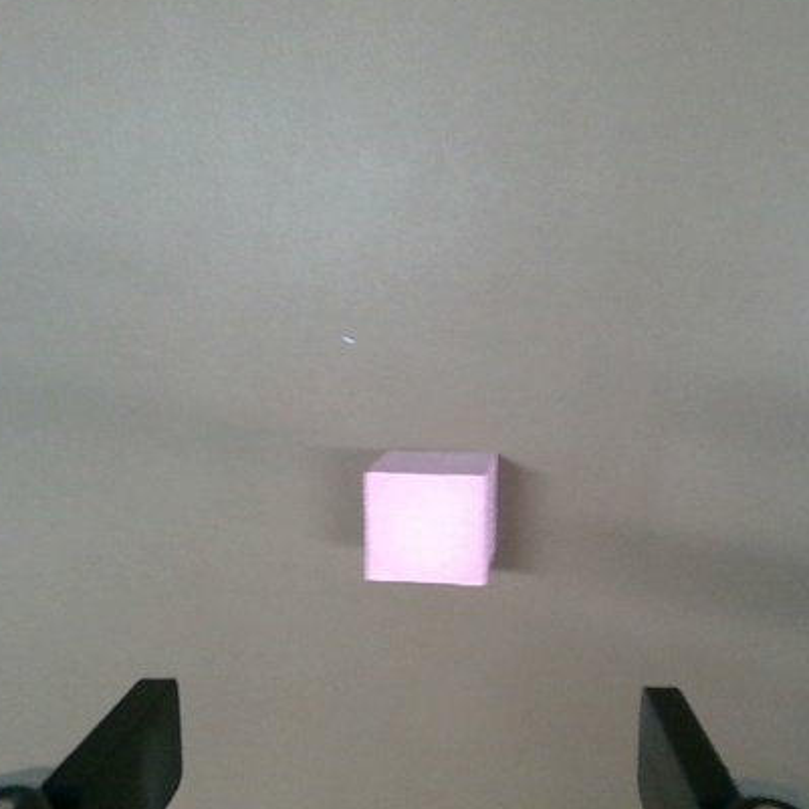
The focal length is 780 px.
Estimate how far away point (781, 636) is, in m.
0.450
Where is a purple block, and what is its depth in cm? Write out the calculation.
Location: (428, 501)
Edges: (427, 582), (431, 453)
Size in the image = √((431 - 427)² + (582 - 453)²) = 129 px
True size ≈ 7.1 cm
Depth = focal length × true size / size in the image = 780 × 7.1 / 129 = 42.9 cm
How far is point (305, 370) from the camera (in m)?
0.460
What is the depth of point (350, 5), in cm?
41.8
